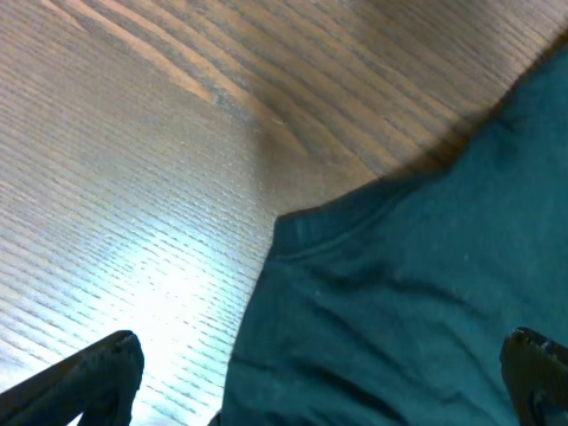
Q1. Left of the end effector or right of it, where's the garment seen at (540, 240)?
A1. Right.

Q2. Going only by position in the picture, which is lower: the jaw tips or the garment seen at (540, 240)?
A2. The jaw tips.

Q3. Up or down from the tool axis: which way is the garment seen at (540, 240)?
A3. Down.

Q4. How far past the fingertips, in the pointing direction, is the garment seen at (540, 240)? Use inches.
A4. 5.9 inches.

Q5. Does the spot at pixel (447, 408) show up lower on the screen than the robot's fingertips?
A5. Yes.

